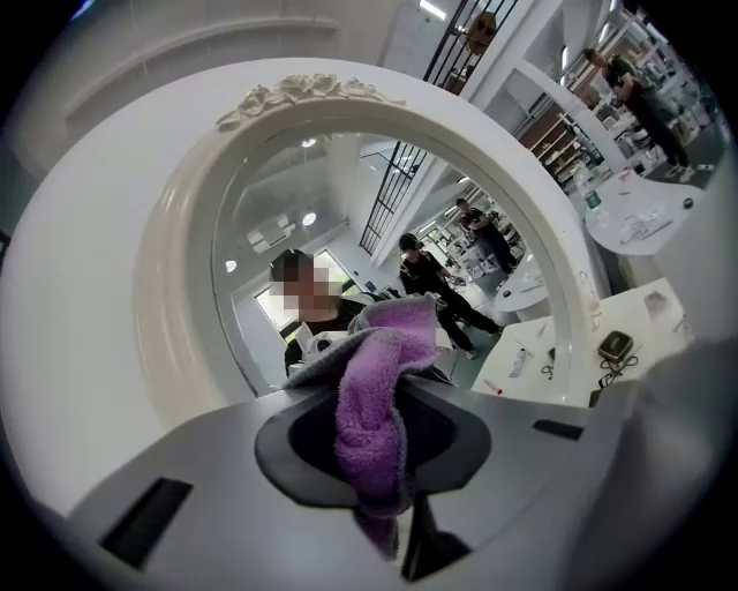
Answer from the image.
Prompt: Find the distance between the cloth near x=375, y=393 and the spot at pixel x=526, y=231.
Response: 39.5 cm.

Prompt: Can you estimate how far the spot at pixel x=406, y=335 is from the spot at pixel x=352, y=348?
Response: 3.0 cm.

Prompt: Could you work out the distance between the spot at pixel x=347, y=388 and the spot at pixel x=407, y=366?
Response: 2.9 cm.

